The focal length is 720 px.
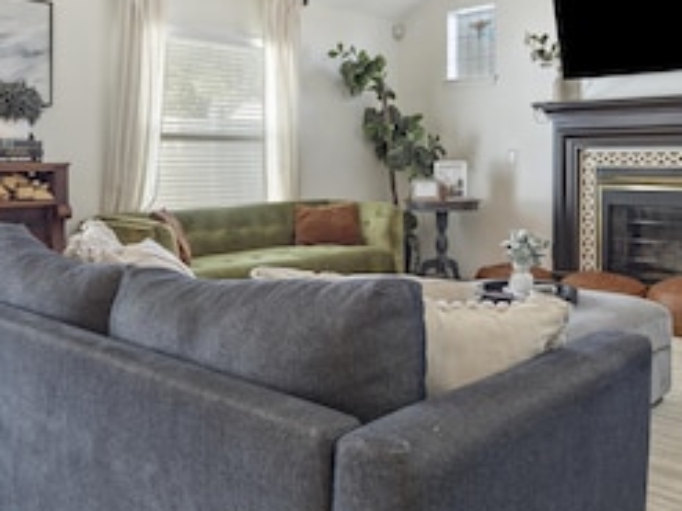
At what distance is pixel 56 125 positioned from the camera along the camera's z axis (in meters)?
4.47

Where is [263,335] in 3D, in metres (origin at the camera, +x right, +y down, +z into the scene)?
(-0.14, 0.14, 1.38)

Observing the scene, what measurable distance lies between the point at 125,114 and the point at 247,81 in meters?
1.14

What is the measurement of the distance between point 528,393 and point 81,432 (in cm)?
94

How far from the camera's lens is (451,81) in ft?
20.1

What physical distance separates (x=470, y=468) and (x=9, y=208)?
331 cm

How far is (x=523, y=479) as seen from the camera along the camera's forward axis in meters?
1.26

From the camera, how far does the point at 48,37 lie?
4336 millimetres

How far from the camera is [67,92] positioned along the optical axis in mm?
4502

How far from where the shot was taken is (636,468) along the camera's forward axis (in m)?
1.67

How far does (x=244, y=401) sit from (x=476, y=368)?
1.51 feet

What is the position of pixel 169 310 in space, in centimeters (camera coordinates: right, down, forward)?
(-36, 11, 158)

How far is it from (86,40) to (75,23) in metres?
0.12

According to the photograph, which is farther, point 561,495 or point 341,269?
point 341,269

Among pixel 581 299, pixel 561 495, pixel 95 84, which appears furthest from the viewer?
pixel 95 84

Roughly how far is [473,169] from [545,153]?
27.4 inches

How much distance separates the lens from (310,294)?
1.39 m

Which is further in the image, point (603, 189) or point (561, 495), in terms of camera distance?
point (603, 189)

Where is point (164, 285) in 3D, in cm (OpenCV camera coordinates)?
(-39, 6, 167)

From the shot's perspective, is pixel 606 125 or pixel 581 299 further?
pixel 606 125

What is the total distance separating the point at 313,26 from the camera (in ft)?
19.2

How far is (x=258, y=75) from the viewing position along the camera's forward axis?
5524 millimetres

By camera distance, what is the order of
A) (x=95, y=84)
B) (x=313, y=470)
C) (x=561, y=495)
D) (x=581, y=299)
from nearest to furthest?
1. (x=313, y=470)
2. (x=561, y=495)
3. (x=581, y=299)
4. (x=95, y=84)
